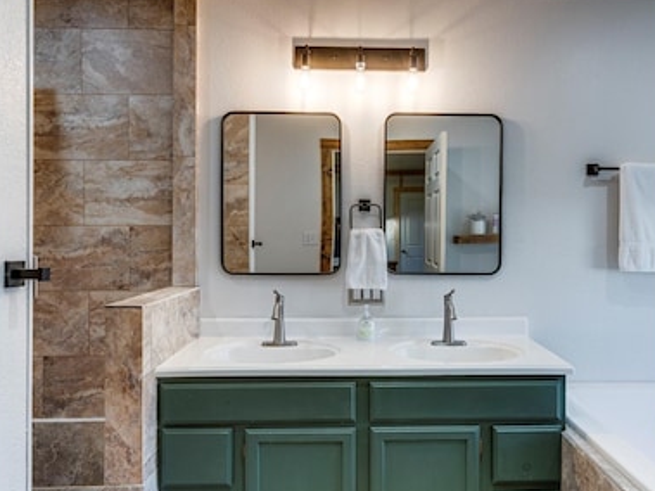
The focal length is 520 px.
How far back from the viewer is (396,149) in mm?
2485

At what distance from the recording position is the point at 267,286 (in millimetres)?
2552

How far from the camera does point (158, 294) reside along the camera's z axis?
7.36 ft

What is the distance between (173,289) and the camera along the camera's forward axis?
245 cm

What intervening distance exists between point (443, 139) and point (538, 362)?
3.63ft

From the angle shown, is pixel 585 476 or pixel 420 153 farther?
pixel 420 153

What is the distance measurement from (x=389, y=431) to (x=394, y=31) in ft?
5.93

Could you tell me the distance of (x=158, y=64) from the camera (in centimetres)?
256

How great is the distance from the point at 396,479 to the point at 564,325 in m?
1.12

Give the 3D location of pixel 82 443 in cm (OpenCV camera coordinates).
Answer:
(-114, 93, 259)

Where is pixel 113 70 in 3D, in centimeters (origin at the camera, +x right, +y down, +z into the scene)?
(-101, -84, 256)

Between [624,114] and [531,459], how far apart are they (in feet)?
5.47

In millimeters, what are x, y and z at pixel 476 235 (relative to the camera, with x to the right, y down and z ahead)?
(719, -47, 2468)

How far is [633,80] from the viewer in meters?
2.44

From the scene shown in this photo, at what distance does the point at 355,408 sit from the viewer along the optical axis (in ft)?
6.58

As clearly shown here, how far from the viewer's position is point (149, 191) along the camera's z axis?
8.45 feet

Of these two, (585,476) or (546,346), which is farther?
(546,346)

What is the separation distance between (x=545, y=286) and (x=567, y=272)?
0.13 m

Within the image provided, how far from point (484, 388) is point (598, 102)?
1.51 metres

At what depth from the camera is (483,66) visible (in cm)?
248

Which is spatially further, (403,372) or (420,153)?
(420,153)
